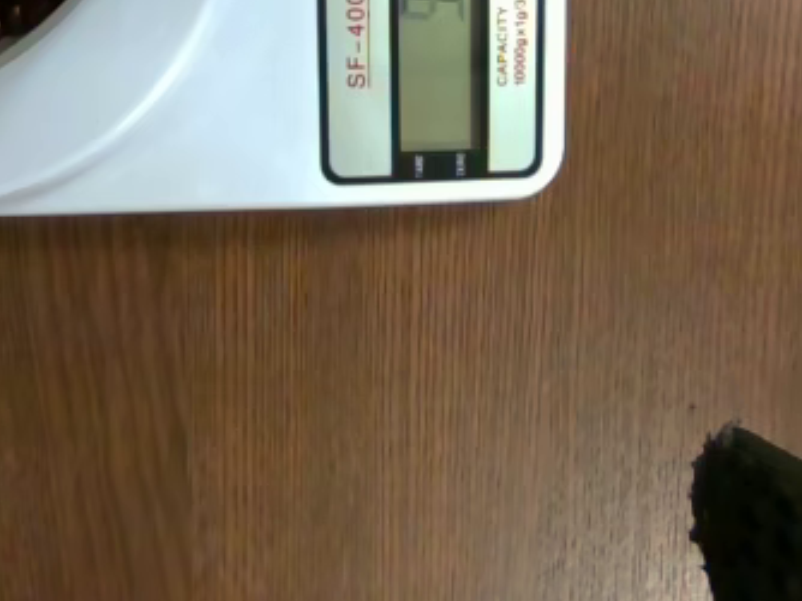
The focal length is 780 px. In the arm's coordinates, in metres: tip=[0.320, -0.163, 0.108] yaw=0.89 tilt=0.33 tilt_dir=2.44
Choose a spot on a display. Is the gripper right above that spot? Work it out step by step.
Display: at (438, 128)
Going straight down, the gripper lands at: (341, 260)
Gap right in the image ~ 0.023 m
Gap up in the image ~ 0.037 m
Image right, in the arm's axes = (cos(yaw), sin(yaw)) = (cos(0.89), sin(0.89)) = (0.629, 0.777)
Image up, in the arm's axes = (-sin(yaw), cos(yaw)) = (-0.777, 0.629)
Move = gap right * image right + gap up * image up = 0.023 * (0.629, 0.777) + 0.037 * (-0.777, 0.629) = (-0.014, 0.041) m
Goal = tip + move = (0.320, -0.163) + (-0.014, 0.041) = (0.306, -0.122) m
Distance to move = sqrt((-0.014)**2 + 0.041**2) = 0.043 m
Lined up (within 0.02 m)? 0.043 >= 0.02, so no
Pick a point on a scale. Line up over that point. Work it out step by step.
Scale: at (301, 54)
Going straight down, the gripper lands at: (341, 260)
Gap right in the image ~ -0.010 m
Gap up in the image ~ 0.054 m
Image right, in the arm's axes = (cos(yaw), sin(yaw)) = (cos(0.89), sin(0.89)) = (0.629, 0.777)
Image up, in the arm's axes = (-sin(yaw), cos(yaw)) = (-0.777, 0.629)
Move = gap right * image right + gap up * image up = -0.010 * (0.629, 0.777) + 0.054 * (-0.777, 0.629) = (-0.048, 0.026) m
Goal = tip + move = (0.320, -0.163) + (-0.048, 0.026) = (0.272, -0.137) m
Distance to move = sqrt((-0.048)**2 + 0.026**2) = 0.055 m
Lined up before the move (within 0.02 m)? 0.055 >= 0.02, so no
